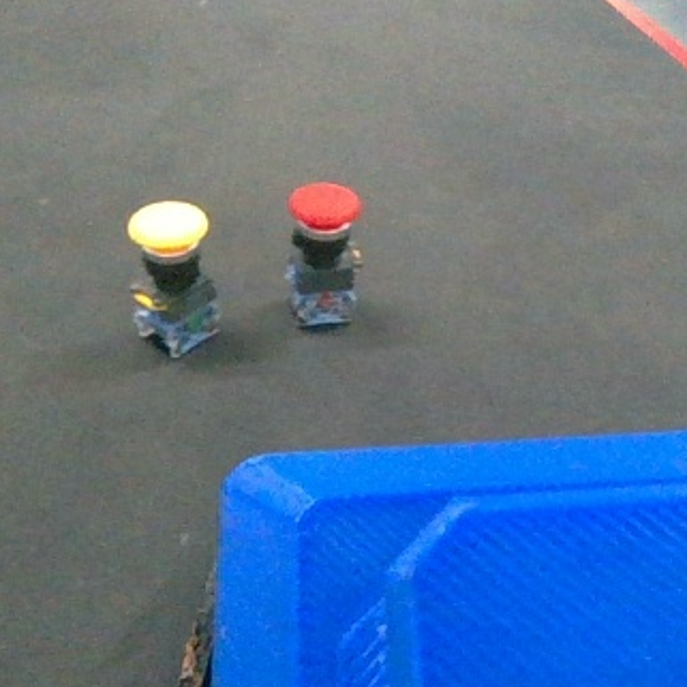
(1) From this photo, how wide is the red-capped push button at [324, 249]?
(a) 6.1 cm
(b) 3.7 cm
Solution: b
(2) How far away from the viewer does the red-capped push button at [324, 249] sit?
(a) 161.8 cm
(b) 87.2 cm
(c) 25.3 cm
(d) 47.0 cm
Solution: d
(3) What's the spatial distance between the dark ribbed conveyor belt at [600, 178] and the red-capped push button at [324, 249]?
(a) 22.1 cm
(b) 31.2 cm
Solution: b
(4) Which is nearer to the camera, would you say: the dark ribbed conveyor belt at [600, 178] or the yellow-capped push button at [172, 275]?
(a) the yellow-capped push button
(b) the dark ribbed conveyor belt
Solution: a
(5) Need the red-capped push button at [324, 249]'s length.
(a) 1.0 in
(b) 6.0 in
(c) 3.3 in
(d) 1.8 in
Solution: c
